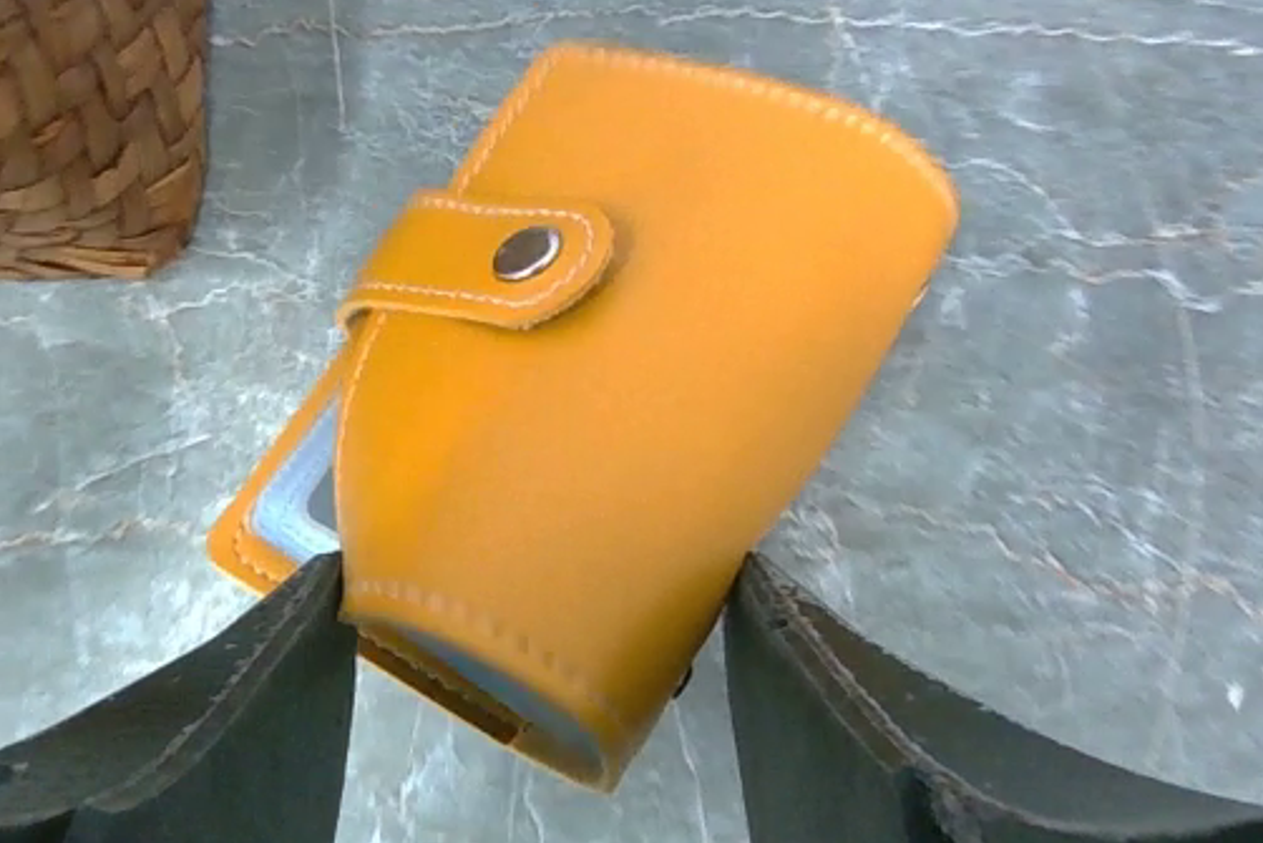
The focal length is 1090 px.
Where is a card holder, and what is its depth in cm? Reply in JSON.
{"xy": [622, 313], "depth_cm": 14.1}
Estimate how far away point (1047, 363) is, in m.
0.191
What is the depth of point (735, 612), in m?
0.132
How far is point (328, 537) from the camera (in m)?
0.156
